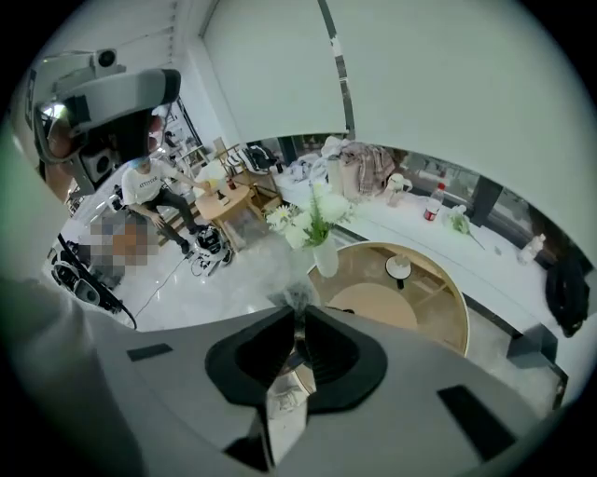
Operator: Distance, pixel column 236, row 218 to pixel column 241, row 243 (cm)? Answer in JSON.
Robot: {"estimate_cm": 52}
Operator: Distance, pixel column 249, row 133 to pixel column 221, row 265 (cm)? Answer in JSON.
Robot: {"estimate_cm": 164}
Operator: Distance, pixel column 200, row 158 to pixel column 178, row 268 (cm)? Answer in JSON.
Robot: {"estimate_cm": 262}
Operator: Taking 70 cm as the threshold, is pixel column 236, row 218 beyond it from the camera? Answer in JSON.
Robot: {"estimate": true}
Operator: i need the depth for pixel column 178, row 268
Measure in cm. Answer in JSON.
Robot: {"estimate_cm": 140}
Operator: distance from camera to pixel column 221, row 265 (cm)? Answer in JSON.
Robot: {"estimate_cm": 128}
